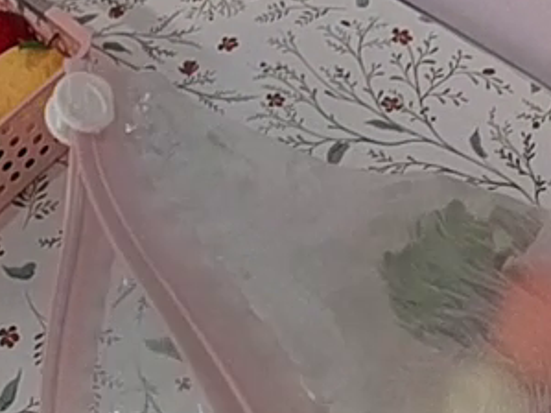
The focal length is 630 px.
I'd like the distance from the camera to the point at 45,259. Approximately 17.1 inches
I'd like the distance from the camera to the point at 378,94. Approximately 19.2 inches
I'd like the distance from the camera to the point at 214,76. Approximately 19.8 inches
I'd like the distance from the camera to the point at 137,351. Approximately 15.5 inches
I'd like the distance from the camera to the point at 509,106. Approximately 18.8 inches
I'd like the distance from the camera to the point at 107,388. Approximately 15.1 inches
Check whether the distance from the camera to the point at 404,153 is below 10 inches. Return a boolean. False
